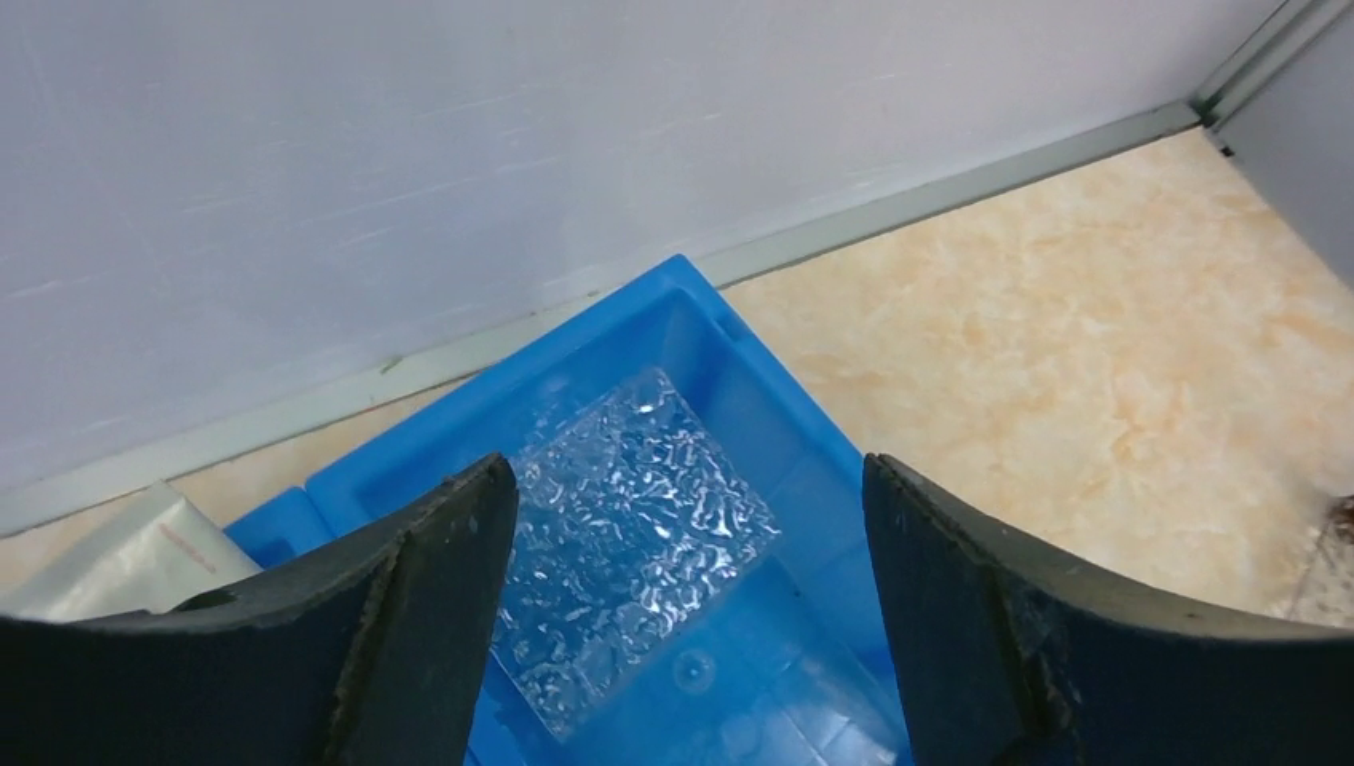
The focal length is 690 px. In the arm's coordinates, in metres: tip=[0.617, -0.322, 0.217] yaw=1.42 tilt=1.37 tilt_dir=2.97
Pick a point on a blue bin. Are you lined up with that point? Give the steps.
Blue bin: pixel (764, 687)
Going straight down, the gripper lands at: (661, 569)
Offset right in the image ~ 0.053 m
Offset up in the image ~ -0.026 m
Image right, in the arm's axes = (cos(yaw), sin(yaw)) = (cos(1.42), sin(1.42)) = (0.150, 0.989)
Image up, in the arm's axes = (-sin(yaw), cos(yaw)) = (-0.989, 0.150)
Move = offset right * image right + offset up * image up = 0.053 * (0.150, 0.989) + (-0.026) * (-0.989, 0.150) = (0.034, 0.049) m
New position = tip + move = (0.617, -0.322) + (0.034, 0.049) = (0.651, -0.273) m
Length of the move = sqrt(0.034**2 + 0.049**2) = 0.060 m
Lined up (within 0.02 m)? 0.060 >= 0.02, so no
